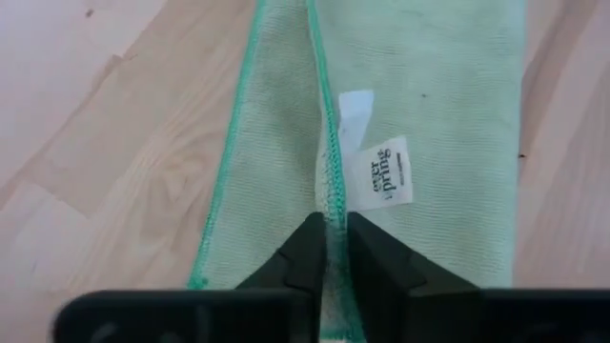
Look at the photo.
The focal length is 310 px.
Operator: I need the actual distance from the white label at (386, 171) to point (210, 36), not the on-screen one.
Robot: Approx. 14.5 cm
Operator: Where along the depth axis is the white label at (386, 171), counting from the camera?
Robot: Approx. 15.5 cm
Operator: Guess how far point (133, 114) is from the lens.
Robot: Approx. 19.1 cm
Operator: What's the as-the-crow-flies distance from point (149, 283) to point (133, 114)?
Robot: Approx. 10.2 cm
